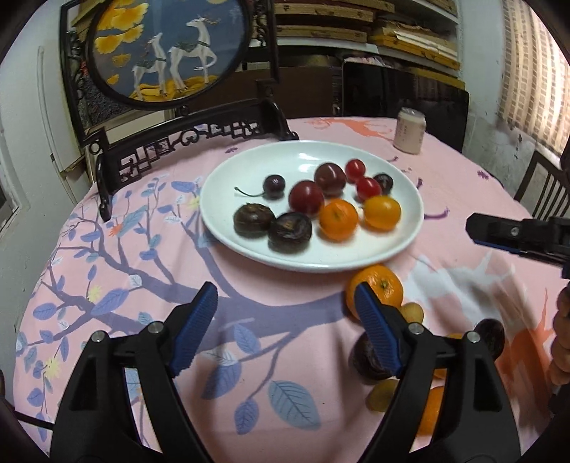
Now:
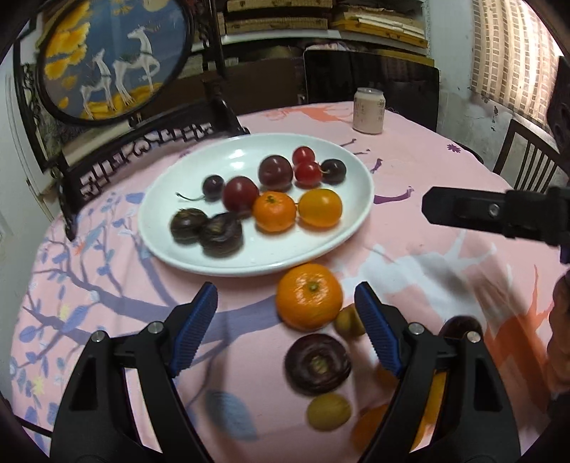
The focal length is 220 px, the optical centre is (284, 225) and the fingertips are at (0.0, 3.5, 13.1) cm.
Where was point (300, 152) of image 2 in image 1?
[353, 164]
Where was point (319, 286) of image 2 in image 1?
[388, 284]
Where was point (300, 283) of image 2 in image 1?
[373, 281]
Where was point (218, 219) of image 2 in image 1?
[288, 217]
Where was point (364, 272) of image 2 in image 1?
[413, 278]
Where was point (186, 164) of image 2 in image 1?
[242, 160]
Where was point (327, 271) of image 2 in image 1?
[392, 273]
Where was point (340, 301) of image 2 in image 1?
[401, 299]
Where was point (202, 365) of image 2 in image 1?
[269, 356]
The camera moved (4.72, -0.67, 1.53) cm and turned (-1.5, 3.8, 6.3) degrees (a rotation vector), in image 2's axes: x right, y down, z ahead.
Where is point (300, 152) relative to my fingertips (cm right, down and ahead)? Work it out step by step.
Same point in image 1: (353, 164)
Lens distortion: too large to triangulate
Depth by eye: about 26.4 cm
Right of the camera: about 1.9 cm
Down from the camera: about -9.2 cm
Offset = (right, down, depth) - fingertips = (1.9, -9.2, 26.4) - (0.0, 3.5, 13.1) = (1.9, -12.7, 13.3) cm
Between the fingers? no
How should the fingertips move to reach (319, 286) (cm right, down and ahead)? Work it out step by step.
Same point in image 1: (388, 284)
Lens distortion: too large to triangulate
Depth by eye: about 13.1 cm
Right of the camera = (x - centre x) * depth / focal length = (319 - 284) * 13.1 / 220 = 2.1 cm
Down from the camera = (y - centre y) * depth / focal length = (286 - 225) * 13.1 / 220 = 3.6 cm
Offset = (right, down, depth) - fingertips = (2.1, 3.6, 13.1) - (0.0, 3.5, 13.1) = (2.1, 0.1, 0.0) cm
Between the fingers? maybe
